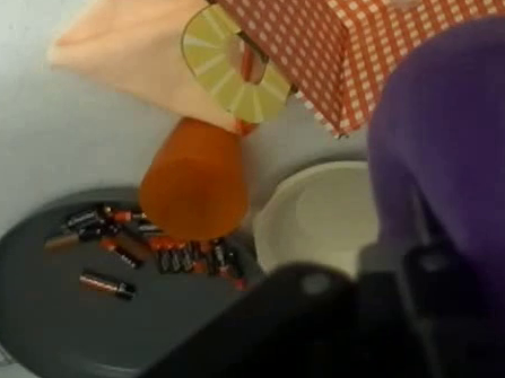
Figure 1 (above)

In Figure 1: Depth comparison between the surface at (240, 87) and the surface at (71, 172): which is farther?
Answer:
the surface at (71, 172)
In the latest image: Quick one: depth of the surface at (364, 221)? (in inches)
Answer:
27.8 inches
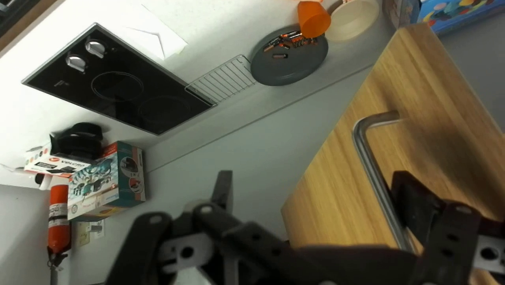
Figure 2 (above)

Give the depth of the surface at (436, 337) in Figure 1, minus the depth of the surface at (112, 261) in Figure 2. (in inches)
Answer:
-45.6 inches
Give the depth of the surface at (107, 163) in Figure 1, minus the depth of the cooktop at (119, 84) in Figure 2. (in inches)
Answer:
-6.6 inches
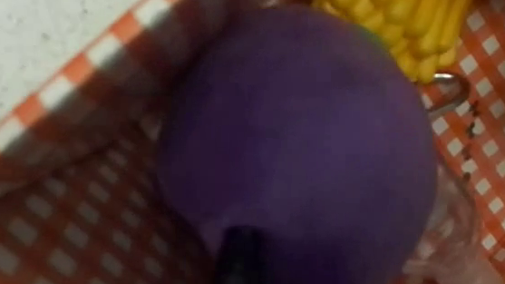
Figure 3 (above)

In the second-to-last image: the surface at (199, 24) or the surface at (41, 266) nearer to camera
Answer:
the surface at (199, 24)
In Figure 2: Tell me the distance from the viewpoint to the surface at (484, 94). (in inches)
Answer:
30.5 inches
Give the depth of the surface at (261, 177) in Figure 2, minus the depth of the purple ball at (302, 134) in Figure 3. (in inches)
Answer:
34.6 inches
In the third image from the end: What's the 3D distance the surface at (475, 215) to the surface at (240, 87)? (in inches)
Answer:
15.1 inches
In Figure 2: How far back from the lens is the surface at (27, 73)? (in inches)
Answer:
30.1 inches
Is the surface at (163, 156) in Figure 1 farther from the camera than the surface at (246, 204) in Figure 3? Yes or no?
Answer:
yes
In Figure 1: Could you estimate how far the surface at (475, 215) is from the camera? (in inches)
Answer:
5.2 inches
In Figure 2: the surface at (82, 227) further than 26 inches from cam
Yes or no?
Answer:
yes
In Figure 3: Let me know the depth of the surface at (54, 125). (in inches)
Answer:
4.8 inches
